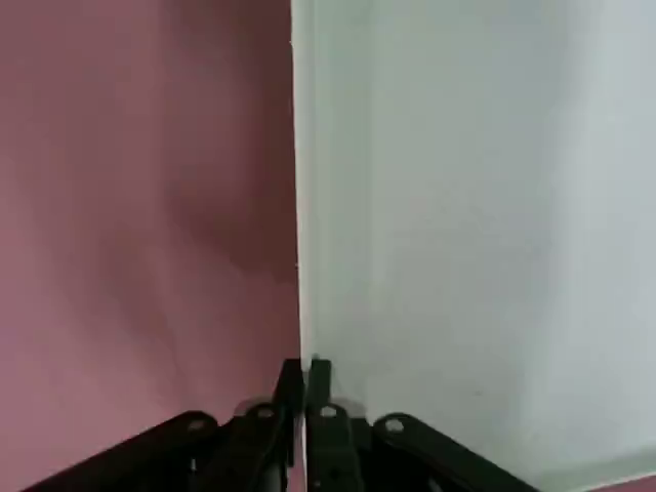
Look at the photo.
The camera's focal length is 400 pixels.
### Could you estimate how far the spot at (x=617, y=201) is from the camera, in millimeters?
170 mm, roughly.

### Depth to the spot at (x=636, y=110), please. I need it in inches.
Somewhere near 6.3 in.

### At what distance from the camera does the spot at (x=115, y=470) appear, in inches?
3.4 in or so.

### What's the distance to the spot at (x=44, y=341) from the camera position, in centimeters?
18.4 cm, roughly.

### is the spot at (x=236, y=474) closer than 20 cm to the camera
yep

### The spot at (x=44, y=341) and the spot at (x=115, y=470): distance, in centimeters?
I'd say 13.2 cm.

